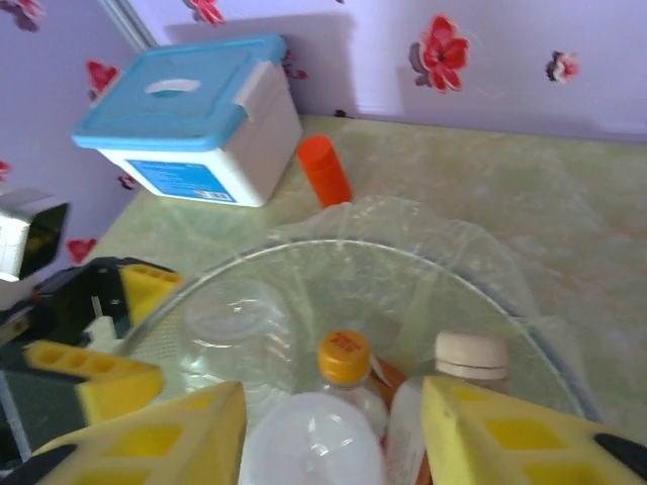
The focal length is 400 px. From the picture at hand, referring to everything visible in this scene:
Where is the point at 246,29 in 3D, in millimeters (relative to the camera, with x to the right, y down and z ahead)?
(-140, -373, 682)

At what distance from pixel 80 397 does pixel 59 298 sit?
95 millimetres

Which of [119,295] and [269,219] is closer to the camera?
[119,295]

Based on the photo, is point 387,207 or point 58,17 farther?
point 58,17

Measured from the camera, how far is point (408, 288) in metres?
0.220

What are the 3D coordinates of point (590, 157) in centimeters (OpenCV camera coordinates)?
(35.7, -11.6, 52.6)

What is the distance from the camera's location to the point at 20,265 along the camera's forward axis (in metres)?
0.205

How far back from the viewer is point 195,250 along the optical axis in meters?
0.663

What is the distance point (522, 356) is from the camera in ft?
0.557

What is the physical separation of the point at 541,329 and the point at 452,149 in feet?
1.599

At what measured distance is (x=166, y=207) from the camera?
2.458ft

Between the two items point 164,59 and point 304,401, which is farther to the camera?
point 164,59

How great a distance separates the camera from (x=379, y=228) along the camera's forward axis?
0.724 ft

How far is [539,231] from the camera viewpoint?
492mm

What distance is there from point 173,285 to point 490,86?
0.515 m

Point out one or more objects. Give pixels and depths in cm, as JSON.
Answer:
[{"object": "orange-capped bottle", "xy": [344, 356], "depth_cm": 22.6}, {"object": "pale bottle", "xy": [314, 440], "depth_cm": 14.9}]

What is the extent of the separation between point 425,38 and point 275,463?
0.573m

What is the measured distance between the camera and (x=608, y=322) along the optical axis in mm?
414
